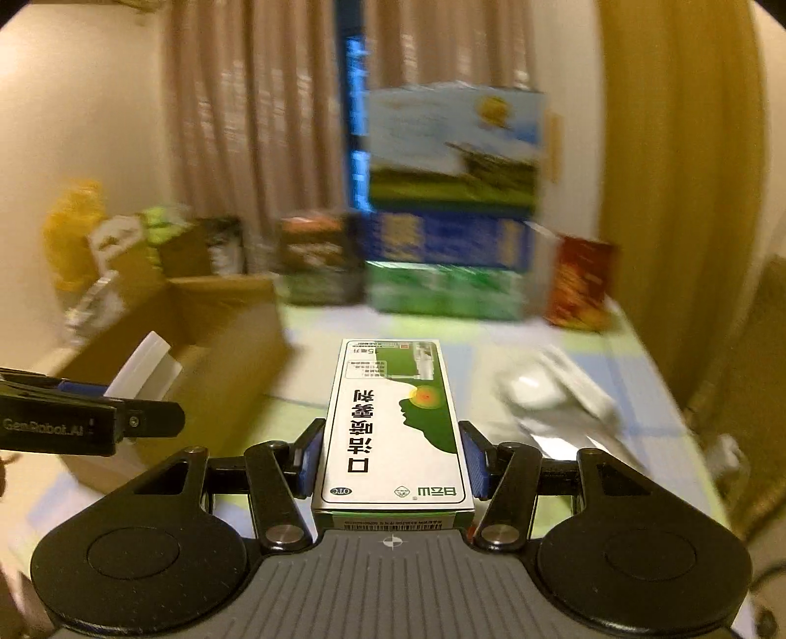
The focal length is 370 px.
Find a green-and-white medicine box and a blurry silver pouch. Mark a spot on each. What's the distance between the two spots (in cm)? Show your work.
Green-and-white medicine box: at (393, 418), depth ≈ 13.1 cm
Blurry silver pouch: at (564, 422), depth ≈ 33.9 cm
Difference across the image ≈ 18.3 cm
Depth difference = 33.9 − 13.1 = 20.8 cm
Straight-line distance = √(difference across the image² + depth difference²) = √(18.3² + 20.8²) = 27.7 cm
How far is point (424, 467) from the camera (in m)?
0.111
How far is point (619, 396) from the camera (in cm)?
43.6
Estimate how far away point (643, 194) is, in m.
0.611
